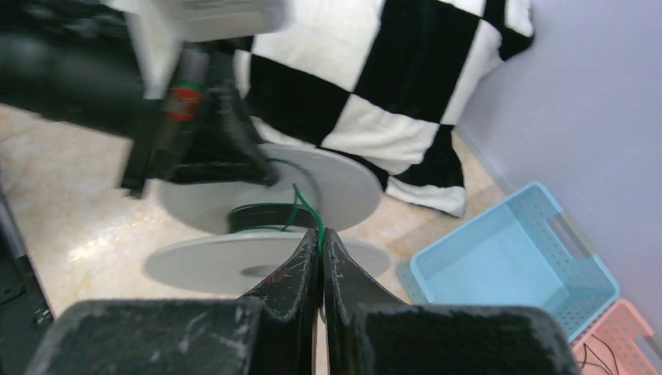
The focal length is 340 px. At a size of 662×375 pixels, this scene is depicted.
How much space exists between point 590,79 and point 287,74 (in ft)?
1.419

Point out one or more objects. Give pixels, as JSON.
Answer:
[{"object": "cable", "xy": [307, 205]}]

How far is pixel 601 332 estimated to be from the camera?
55.8 cm

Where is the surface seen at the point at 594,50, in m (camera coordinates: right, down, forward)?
(0.363, -0.192, 0.460)

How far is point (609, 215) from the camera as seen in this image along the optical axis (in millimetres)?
539

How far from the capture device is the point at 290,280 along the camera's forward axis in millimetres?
88

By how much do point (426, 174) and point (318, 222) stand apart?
342 millimetres

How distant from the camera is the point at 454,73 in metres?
0.483

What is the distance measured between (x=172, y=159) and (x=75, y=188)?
0.410 metres

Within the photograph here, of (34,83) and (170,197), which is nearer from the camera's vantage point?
(34,83)

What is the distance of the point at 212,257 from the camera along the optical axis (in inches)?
9.20

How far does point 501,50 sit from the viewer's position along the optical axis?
21.00 inches

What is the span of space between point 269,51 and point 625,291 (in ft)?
2.288

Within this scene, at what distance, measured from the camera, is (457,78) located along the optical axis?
0.488 meters

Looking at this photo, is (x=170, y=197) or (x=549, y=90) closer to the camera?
(x=170, y=197)

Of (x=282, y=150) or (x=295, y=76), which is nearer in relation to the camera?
(x=282, y=150)

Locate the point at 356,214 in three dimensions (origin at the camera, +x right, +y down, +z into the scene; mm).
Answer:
(24, 24, 327)

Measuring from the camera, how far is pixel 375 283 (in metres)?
0.087
